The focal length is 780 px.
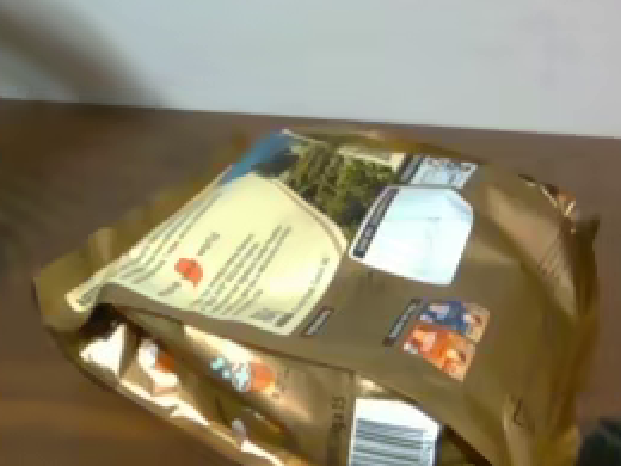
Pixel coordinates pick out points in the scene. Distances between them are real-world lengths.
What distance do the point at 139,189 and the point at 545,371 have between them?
278mm

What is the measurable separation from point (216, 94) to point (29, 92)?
15.2cm

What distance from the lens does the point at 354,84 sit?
2.078ft

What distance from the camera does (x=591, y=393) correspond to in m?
0.41

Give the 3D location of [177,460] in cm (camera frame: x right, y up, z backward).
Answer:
(-5.5, -9.3, -31.8)

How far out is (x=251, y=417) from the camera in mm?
312

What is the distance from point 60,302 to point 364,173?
0.547 feet

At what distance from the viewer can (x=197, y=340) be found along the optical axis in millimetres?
310

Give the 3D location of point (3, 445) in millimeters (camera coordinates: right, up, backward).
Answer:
(-126, -88, -304)

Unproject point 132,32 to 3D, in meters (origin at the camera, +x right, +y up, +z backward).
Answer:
(-0.138, 0.156, -0.584)

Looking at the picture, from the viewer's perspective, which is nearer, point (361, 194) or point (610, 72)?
point (361, 194)

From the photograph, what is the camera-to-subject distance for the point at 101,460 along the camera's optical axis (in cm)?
31.0

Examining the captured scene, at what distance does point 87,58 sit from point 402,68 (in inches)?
9.78

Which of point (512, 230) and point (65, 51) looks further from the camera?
point (65, 51)

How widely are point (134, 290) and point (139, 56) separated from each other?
12.39 inches

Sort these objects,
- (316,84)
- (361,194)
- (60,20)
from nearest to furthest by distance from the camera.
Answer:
(361,194)
(60,20)
(316,84)

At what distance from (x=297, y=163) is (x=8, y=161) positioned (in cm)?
22.0

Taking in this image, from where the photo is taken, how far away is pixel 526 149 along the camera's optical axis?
25.37 inches

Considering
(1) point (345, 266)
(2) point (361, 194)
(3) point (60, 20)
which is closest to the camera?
(1) point (345, 266)

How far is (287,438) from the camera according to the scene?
1.001 feet

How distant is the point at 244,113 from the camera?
2.072ft

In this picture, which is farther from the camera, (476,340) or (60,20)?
(60,20)

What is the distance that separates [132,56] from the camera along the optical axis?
23.36 inches
